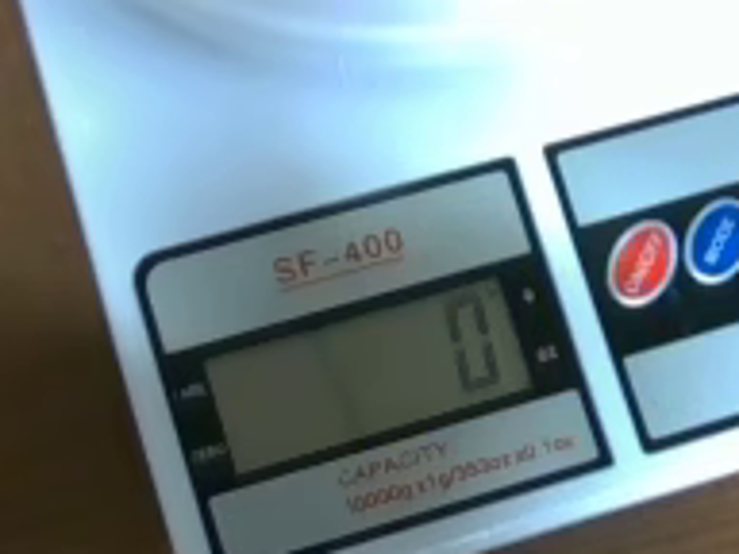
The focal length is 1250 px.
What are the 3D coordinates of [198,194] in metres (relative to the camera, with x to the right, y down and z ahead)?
(-0.029, -0.013, 0.212)

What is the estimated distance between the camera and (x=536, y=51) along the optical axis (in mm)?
225

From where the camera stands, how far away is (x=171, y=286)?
0.680 ft

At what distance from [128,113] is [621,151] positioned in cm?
8.5

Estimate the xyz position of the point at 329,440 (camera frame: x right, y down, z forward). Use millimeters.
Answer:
(-7, 27, 203)

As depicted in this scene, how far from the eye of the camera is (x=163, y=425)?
20.1cm

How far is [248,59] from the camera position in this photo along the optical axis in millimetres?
218

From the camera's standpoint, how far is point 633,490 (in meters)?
0.206

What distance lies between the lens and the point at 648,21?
0.229m

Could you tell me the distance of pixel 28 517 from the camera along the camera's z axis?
0.212 meters

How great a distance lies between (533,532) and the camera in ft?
0.668

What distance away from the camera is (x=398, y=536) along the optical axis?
20.1 cm

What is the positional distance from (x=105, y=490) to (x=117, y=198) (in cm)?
5.0

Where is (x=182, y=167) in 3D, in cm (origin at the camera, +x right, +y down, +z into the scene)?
(-3.2, -1.8, 21.3)

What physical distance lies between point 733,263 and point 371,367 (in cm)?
6.5

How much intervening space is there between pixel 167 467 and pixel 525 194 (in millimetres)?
76

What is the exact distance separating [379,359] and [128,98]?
0.203 feet
